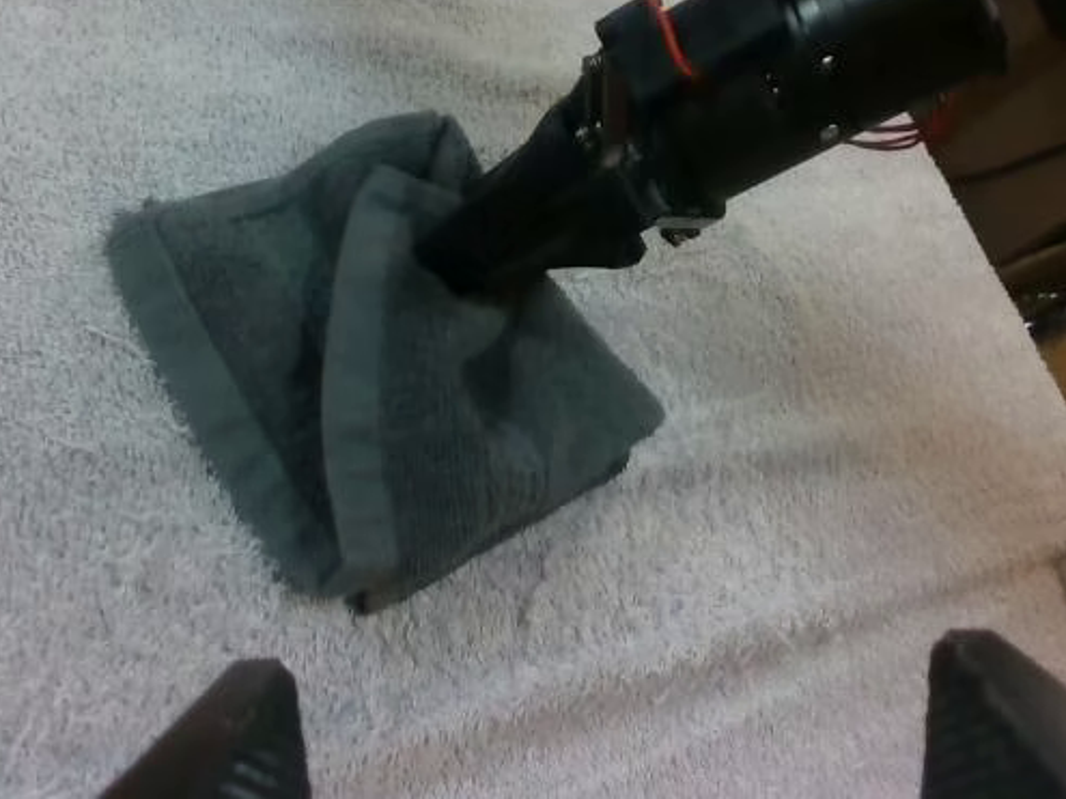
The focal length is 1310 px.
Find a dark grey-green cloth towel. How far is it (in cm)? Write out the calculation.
Location: (386, 423)
Opposite edges: (284, 177), (496, 542)
Apparent span = √((496 - 284)² + (542 - 177)²) = 422 px
True span ≈ 12.4 cm
Depth = focal length · true span / apparent span = 1310 · 12.4 / 422 = 38.5 cm
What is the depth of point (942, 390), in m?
0.541
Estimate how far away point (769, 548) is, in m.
0.448
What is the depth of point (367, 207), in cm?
37.7
